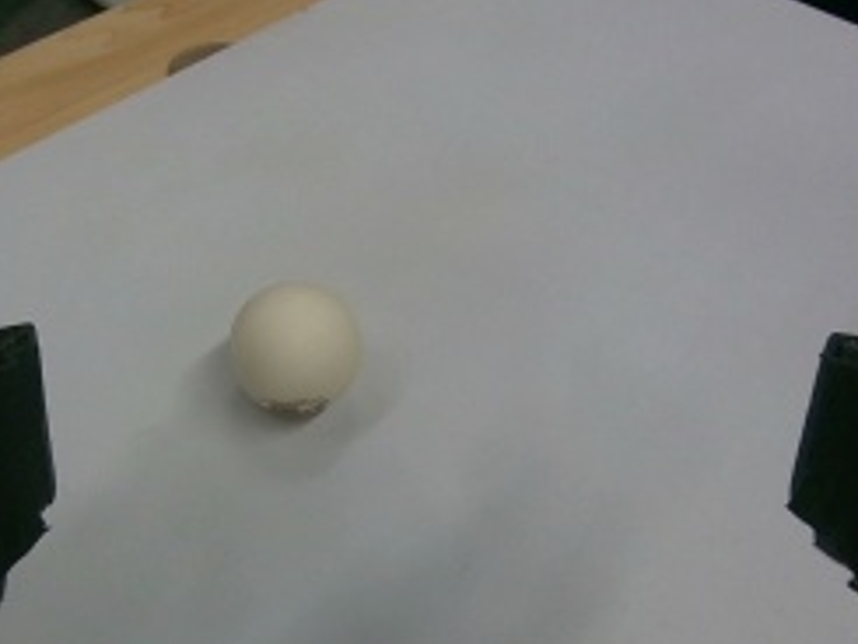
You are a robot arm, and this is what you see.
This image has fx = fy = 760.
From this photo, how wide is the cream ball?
0.038 m.
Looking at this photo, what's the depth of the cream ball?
0.217 m.
